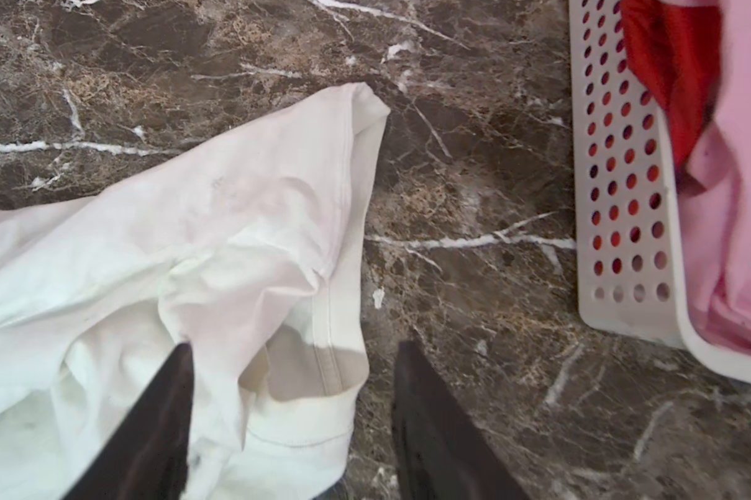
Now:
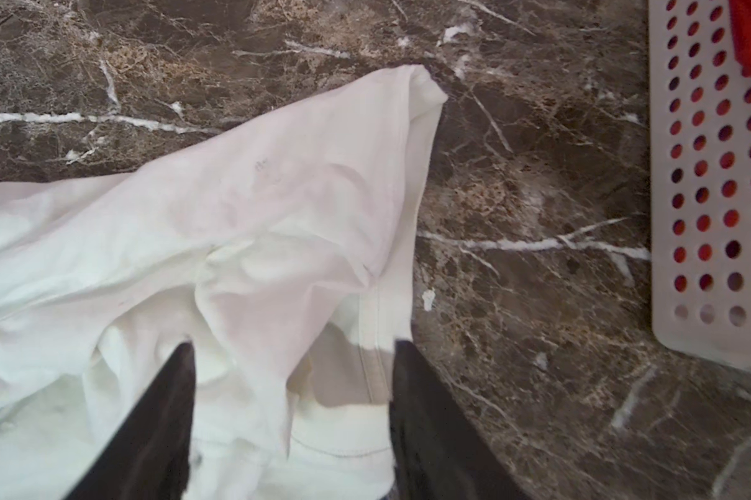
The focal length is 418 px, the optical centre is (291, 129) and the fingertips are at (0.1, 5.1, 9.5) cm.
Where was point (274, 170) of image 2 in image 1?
[230, 186]
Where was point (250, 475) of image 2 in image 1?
[211, 471]
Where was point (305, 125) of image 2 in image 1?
[259, 142]
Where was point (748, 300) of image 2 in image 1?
[646, 278]
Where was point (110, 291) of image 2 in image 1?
[76, 309]
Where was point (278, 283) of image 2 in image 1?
[235, 291]
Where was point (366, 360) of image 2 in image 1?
[321, 357]
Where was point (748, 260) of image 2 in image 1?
[646, 243]
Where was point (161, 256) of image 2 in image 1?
[124, 273]
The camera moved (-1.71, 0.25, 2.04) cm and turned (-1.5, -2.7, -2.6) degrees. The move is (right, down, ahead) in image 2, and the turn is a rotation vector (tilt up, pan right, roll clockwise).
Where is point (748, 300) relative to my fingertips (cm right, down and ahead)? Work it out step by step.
Same point in image 1: (646, 278)
Lens distortion: small
Without the rotation = (646, 278) rotated by (1.5, 2.7, 2.6) degrees = (670, 289)
Shift in x = 670 - 748 = -78 px
Pixels from centre = 670 - 291 = 379 px
Depth = (focal length · move right - pixels from centre · move ahead) / shift = (418 · (-1.71) - 379 · 2.04) / (-78) = (-714.78 - 773.16) / (-78) = -1487.94 / (-78) = 19.1 cm
Right of the camera ≈ 21.0 cm
Down from the camera ≈ 7.3 cm
Offset = (right, down, depth) - fingertips = (21.0, 7.3, 19.1) - (0.1, 5.1, 9.5) = (20.9, 2.2, 9.6) cm
Between the fingers? no
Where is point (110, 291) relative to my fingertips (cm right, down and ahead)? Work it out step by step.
Same point in image 1: (76, 309)
Lens distortion: small
Without the rotation = (76, 309) rotated by (1.5, 2.7, 2.6) degrees = (95, 283)
Shift in x = 95 - 110 = -15 px
Pixels from centre = 95 - 291 = -196 px
Depth = (focal length · move right - pixels from centre · move ahead) / shift = (418 · (-1.71) - (-196) · 2.04) / (-15) = (-714.78 - (-399.84)) / (-15) = -314.94 / (-15) = 21.0 cm
Right of the camera ≈ -9.1 cm
Down from the camera ≈ 7.6 cm
Offset = (right, down, depth) - fingertips = (-9.1, 7.6, 21.0) - (0.1, 5.1, 9.5) = (-9.2, 2.5, 11.5) cm
Between the fingers? no
